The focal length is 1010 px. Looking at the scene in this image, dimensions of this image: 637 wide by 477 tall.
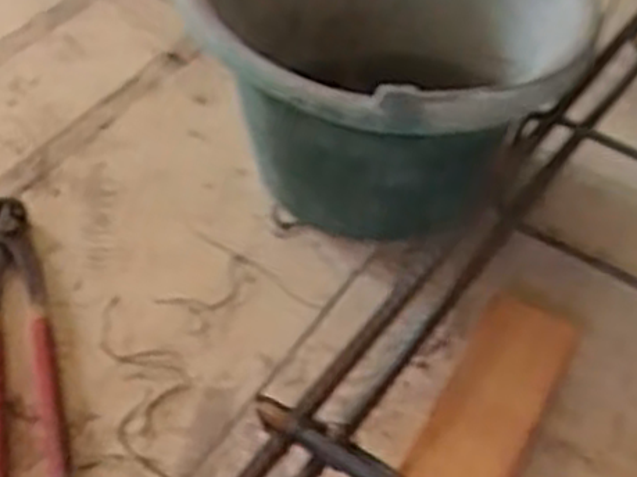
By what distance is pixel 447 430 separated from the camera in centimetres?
57.9

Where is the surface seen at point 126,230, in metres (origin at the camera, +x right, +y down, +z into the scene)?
(-0.134, -0.006, 0.715)

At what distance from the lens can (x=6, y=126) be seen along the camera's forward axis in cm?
77.0

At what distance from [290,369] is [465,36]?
289 millimetres

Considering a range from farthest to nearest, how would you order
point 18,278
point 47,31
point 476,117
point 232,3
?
point 47,31, point 232,3, point 18,278, point 476,117

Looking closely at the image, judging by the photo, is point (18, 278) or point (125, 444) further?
point (18, 278)

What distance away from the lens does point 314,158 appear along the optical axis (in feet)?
2.130

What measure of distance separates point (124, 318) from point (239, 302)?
0.075 meters

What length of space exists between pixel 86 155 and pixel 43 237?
0.083 m

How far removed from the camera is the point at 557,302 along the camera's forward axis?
69.0 cm

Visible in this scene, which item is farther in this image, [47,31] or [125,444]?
[47,31]

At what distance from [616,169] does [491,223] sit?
0.489 ft

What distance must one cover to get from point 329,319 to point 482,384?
0.374 ft

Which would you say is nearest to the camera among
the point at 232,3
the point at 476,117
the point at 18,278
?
the point at 476,117

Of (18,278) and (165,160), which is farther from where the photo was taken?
(165,160)

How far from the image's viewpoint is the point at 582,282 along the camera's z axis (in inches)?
27.51

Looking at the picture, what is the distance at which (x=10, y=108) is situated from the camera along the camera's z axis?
2.581ft

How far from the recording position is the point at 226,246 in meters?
0.710

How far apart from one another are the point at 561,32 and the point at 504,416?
27.6cm

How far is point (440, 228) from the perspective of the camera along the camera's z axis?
2.299 feet

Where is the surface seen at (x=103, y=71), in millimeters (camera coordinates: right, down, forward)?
(-174, -135, 817)

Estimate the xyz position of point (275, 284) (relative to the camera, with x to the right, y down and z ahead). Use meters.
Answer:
(-0.029, 0.031, 0.688)

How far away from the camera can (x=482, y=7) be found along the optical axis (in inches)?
28.19
